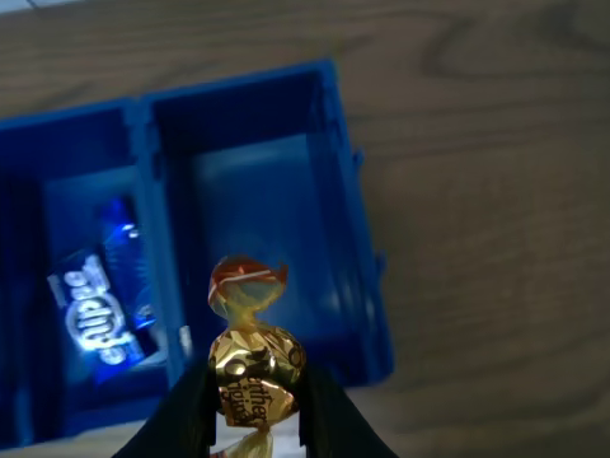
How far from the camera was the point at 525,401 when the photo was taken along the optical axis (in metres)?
0.277

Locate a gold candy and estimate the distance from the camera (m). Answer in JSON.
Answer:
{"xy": [257, 363], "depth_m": 0.090}

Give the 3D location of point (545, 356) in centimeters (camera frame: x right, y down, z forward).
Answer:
(15.5, 8.3, 28.2)

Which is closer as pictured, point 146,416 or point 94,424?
point 146,416

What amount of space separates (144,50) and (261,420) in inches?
11.24

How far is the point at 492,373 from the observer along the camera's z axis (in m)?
0.278

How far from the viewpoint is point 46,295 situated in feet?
0.804

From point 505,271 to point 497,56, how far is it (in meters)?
0.155

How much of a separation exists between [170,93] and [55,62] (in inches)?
5.80

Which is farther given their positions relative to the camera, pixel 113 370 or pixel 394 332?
pixel 394 332

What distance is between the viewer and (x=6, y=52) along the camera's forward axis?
0.284 m

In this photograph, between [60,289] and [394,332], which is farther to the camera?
[394,332]

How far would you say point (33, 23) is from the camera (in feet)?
0.947

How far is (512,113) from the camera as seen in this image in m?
0.308

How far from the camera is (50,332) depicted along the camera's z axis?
24.1 centimetres

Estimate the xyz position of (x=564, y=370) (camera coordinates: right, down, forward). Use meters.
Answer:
(0.166, 0.091, 0.282)

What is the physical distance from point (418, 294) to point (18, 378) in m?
0.241

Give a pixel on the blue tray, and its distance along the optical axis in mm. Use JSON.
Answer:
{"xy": [366, 305], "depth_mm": 203}

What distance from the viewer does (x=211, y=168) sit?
0.278 m
